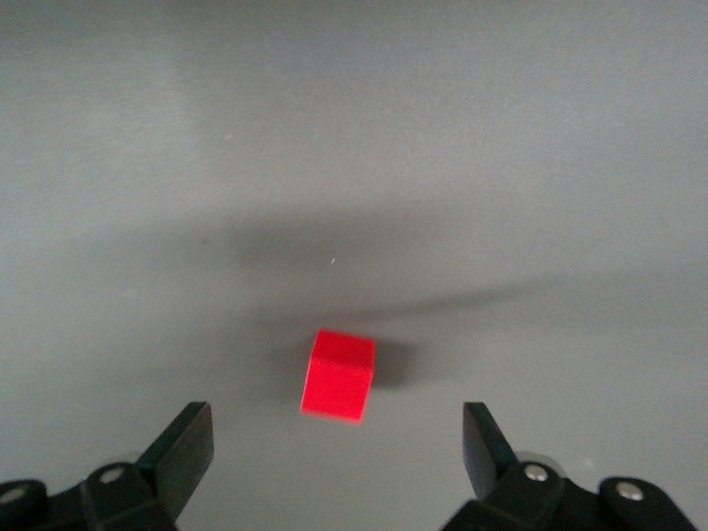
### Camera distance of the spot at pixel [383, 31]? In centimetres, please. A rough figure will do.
About 21cm.

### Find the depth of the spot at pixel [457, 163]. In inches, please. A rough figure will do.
Estimated at 9in.

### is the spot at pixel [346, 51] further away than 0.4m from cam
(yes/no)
no

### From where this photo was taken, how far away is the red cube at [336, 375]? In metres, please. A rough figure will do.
Maybe 0.23m.

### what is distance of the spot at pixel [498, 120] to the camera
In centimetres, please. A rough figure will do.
Depth: 22cm.

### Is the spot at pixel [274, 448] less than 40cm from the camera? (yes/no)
yes

